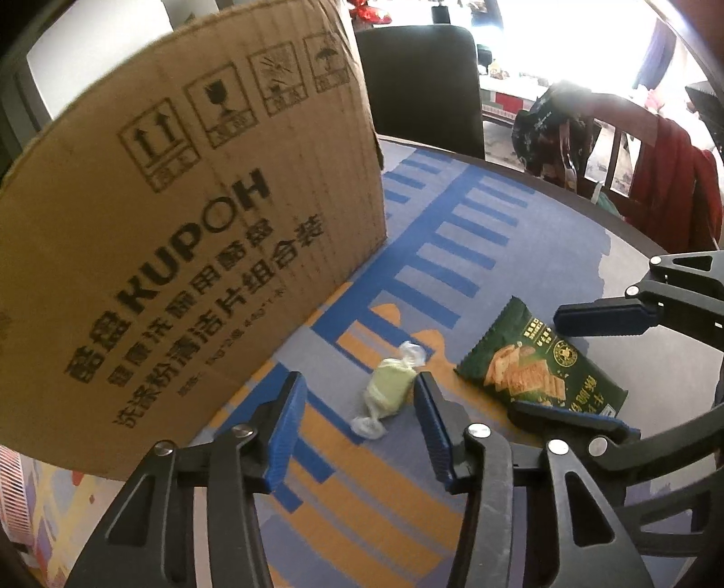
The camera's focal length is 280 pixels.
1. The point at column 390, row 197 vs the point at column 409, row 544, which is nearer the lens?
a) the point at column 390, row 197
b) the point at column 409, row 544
b) the point at column 409, row 544
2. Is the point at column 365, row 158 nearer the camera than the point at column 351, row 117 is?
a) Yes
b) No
b) No
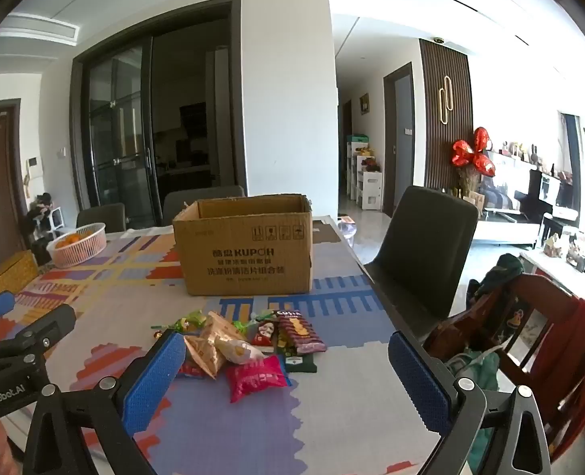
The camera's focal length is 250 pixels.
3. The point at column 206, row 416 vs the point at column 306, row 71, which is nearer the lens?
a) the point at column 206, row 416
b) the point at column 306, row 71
a) the point at column 206, row 416
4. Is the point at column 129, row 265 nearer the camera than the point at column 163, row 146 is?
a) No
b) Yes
b) Yes
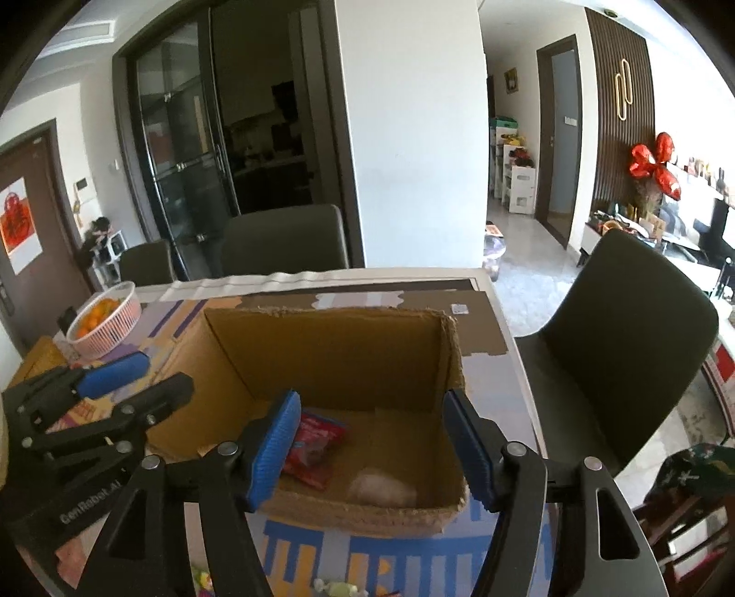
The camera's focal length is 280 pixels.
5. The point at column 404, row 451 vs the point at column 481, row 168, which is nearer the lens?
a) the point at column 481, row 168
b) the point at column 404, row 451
b) the point at column 404, row 451
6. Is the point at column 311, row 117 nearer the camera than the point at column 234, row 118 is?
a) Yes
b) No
a) Yes
